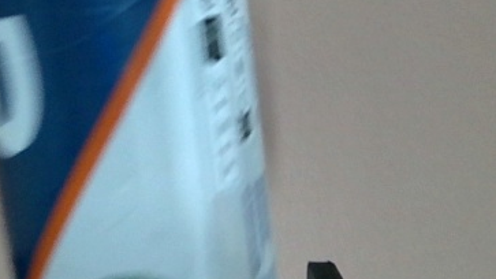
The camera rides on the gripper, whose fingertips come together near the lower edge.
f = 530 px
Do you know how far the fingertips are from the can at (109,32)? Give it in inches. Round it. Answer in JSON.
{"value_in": 3}
